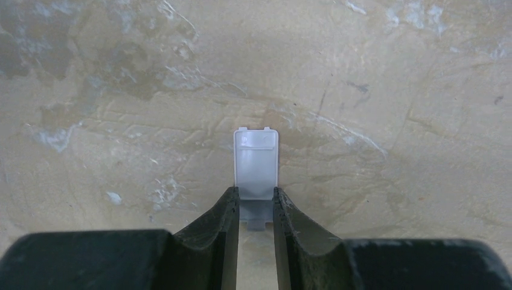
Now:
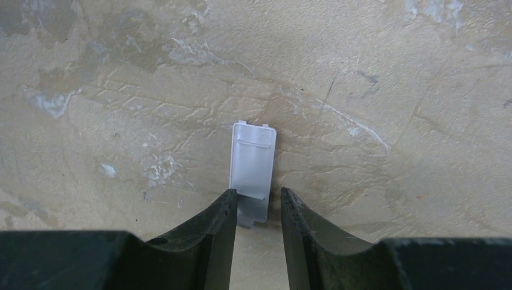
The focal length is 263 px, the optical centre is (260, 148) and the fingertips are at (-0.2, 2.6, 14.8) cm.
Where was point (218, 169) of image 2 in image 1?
[220, 188]
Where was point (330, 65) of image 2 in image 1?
[320, 78]
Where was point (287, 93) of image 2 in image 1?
[281, 109]
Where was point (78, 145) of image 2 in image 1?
[83, 176]
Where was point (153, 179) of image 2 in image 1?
[157, 202]
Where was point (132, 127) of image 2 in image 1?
[133, 154]
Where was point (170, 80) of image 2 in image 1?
[166, 106]
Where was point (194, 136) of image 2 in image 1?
[194, 157]
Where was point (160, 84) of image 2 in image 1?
[157, 111]
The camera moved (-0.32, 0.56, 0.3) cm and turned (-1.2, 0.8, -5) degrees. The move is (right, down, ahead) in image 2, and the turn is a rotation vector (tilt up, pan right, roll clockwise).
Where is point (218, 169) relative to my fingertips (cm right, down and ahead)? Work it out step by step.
Match in image 1: (220, 188)
Lens distortion: small, but the parallax is too slight for a reliable depth
Depth ≈ 15.1 cm
Right of the camera = (x − centre x) × depth ÷ focal length = (218 − 260) × 15.1 ÷ 263 = -2.4 cm
Down from the camera = (y − centre y) × depth ÷ focal length = (169 − 148) × 15.1 ÷ 263 = 1.2 cm
From the fingertips = (right, down, depth) − fingertips = (-2.4, 1.2, 15.1) − (-0.2, 2.6, 14.8) = (-2.2, -1.4, 0.3) cm
Between the fingers? maybe
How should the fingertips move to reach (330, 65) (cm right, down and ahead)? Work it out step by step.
Match in image 1: (320, 78)
Lens distortion: small
With the camera's turn undone = (320, 78) rotated by (1.2, -0.8, 5) degrees = (323, 78)
Parallax in y = 78 − 65 = 13 px
Pixels from centre = 78 − 148 = -70 px
Depth = (focal length × move down − pixels from centre × move ahead) ÷ parallax = (263 × 0.56 − (-70) × 0.3) ÷ 13 = (147.28 − (-21)) ÷ 13 = 168.28 ÷ 13 = 12.9 cm
Right of the camera = (x − centre x) × depth ÷ focal length = (330 − 260) × 12.9 ÷ 263 = 3.4 cm
Down from the camera = (y − centre y) × depth ÷ focal length = (65 − 148) × 12.9 ÷ 263 = -4.1 cm
From the fingertips = (right, down, depth) − fingertips = (3.4, -4.1, 12.9) − (-0.2, 2.6, 14.8) = (3.6, -6.7, -1.9) cm
Between the fingers? no
